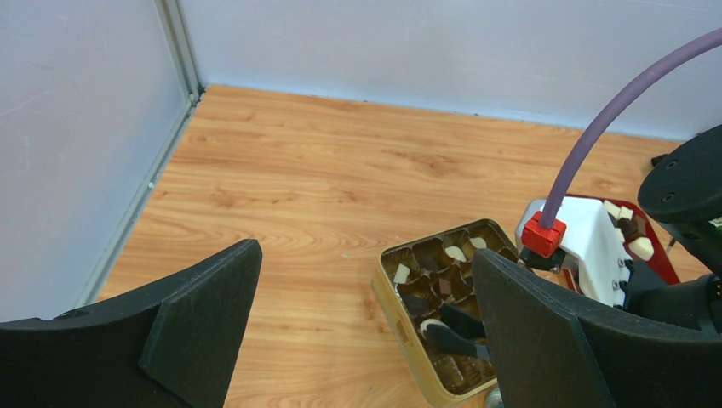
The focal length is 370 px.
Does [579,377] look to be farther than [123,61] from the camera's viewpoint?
No

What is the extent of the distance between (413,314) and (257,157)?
35.3 cm

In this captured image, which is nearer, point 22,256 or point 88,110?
point 22,256

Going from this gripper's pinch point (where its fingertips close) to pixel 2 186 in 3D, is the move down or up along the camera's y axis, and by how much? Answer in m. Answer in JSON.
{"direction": "up", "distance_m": 0.039}

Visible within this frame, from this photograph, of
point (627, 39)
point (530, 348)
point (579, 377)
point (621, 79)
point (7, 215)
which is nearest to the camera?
point (579, 377)

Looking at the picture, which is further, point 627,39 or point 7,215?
point 627,39

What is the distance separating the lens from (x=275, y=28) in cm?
63.5

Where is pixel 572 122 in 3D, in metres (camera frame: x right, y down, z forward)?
(0.432, -0.179, 0.768)

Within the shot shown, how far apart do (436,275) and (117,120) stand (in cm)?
48.5

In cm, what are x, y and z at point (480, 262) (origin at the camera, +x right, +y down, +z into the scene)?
(4.2, 2.0, 13.6)

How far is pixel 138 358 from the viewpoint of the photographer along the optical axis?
2.82 inches

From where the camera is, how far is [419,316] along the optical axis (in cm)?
42.0

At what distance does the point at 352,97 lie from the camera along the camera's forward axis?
28.87 inches

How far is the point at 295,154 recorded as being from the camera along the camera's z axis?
613 millimetres

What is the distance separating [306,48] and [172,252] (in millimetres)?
418

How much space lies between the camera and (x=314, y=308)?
1.484ft

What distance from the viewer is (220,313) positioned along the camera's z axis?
11.0 centimetres

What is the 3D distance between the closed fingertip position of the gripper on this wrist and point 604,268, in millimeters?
163

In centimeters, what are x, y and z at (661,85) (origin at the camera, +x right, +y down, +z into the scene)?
(56.6, -23.6, 69.9)

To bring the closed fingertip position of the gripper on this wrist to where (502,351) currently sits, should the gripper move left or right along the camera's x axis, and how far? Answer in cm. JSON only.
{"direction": "right", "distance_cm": 4.3}

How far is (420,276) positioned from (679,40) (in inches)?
25.00

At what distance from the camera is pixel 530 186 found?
0.630 metres

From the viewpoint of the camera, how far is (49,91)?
15.69 inches

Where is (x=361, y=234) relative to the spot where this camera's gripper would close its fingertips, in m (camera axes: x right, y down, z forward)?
(-0.008, 0.019, 0.380)

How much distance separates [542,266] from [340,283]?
0.963 ft

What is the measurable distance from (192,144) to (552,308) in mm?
626

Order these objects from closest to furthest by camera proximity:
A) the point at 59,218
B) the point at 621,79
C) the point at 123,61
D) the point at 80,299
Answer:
the point at 59,218 → the point at 80,299 → the point at 123,61 → the point at 621,79
